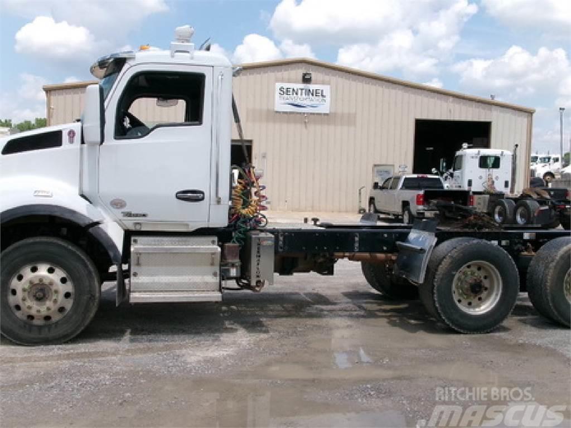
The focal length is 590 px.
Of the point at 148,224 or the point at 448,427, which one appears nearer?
the point at 448,427

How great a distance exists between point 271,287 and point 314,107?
17036 mm

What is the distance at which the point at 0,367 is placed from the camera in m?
4.97

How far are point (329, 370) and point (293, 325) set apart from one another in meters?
1.58

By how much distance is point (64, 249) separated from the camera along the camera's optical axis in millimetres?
5496

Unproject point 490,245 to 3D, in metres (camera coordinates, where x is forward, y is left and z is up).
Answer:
(6.44, -2.24, -0.34)

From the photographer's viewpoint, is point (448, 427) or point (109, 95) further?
point (109, 95)

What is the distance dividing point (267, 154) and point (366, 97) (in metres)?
4.89

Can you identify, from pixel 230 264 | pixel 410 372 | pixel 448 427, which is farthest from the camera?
pixel 230 264

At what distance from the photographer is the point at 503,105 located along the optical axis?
86.6 ft

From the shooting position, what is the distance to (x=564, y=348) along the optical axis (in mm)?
5957

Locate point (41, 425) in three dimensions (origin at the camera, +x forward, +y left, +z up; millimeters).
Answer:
(3875, 1603, -1391)

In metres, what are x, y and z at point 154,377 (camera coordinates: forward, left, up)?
(4.83, 1.07, -1.34)

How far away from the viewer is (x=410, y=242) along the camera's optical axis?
6.65 metres

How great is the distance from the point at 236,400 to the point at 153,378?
32.0 inches

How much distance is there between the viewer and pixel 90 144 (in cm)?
566

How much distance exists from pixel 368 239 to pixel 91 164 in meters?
3.08

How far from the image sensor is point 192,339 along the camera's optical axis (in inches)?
235

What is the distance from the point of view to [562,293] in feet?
21.6

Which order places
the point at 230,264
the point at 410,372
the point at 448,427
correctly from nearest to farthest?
1. the point at 448,427
2. the point at 410,372
3. the point at 230,264

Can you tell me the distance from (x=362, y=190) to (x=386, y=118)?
330cm

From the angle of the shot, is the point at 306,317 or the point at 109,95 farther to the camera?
the point at 306,317

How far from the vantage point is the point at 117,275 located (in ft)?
19.0
